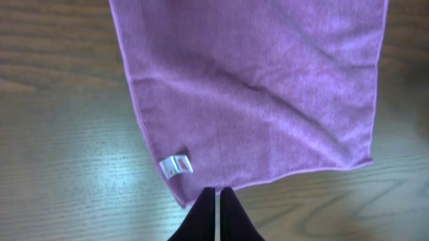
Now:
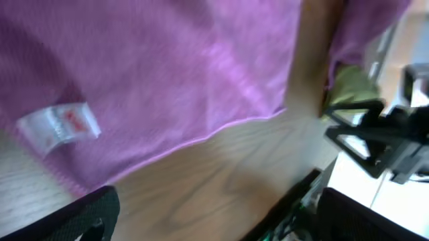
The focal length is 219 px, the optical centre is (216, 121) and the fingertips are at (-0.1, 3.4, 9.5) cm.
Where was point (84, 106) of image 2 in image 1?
[185, 156]
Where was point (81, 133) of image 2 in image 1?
[185, 170]
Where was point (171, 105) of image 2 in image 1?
[241, 155]
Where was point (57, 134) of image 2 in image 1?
[175, 169]
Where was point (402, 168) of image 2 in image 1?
out of view
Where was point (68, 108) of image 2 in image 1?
[179, 157]
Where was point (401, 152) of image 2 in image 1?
out of view
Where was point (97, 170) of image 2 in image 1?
[193, 190]
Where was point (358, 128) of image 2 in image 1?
out of view
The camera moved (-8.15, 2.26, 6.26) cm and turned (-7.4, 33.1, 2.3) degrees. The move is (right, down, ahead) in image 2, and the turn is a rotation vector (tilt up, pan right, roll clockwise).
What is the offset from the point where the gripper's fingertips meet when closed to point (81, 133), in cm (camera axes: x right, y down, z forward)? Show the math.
In image 1: (185, 170)
Lens distortion: too large to triangulate
Estimated depth ≈ 12.4 cm
Right of the camera = (x - centre x) * depth / focal length = (81 - 216) * 12.4 / 219 = -7.6 cm
Down from the camera = (y - centre y) * depth / focal length = (133 - 121) * 12.4 / 219 = 0.7 cm
Offset = (right, down, depth) - fingertips = (-7.6, 0.7, 12.4) - (-0.1, 3.4, 9.5) = (-7.5, -2.7, 2.9) cm
Between the fingers? no
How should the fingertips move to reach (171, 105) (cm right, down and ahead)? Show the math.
In image 1: (241, 155)
Lens distortion: small
With the camera's turn undone = (241, 155) rotated by (7.4, -33.1, -2.3) degrees = (108, 129)
Disparity in x = 108 - 171 = -63 px
Pixels from centre = 108 - 216 = -108 px
Depth = (focal length * move right - pixels from centre * move ahead) / disparity = (219 * (-8.15) - (-108) * 6.26) / (-63) = (-1784.85 - (-676.08)) / (-63) = -1108.77 / (-63) = 17.6 cm
Right of the camera = (x - centre x) * depth / focal length = (171 - 216) * 17.6 / 219 = -3.6 cm
Down from the camera = (y - centre y) * depth / focal length = (105 - 121) * 17.6 / 219 = -1.3 cm
Offset = (right, down, depth) - fingertips = (-3.6, -1.3, 17.6) - (-0.1, 3.4, 9.5) = (-3.5, -4.7, 8.1) cm
Between the fingers? no
